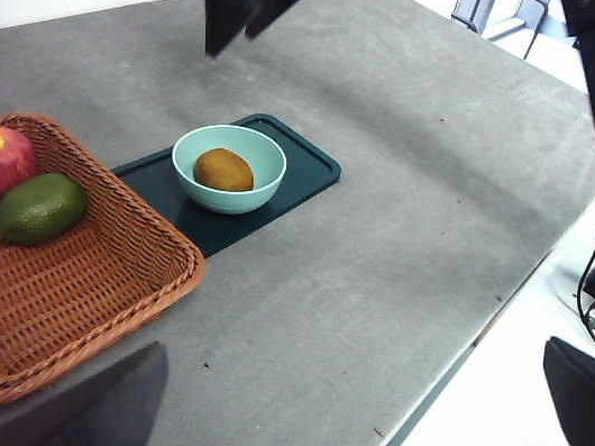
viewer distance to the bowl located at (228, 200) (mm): 539
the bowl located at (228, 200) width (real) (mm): 118
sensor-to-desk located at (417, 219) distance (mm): 638
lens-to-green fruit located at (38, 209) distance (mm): 454
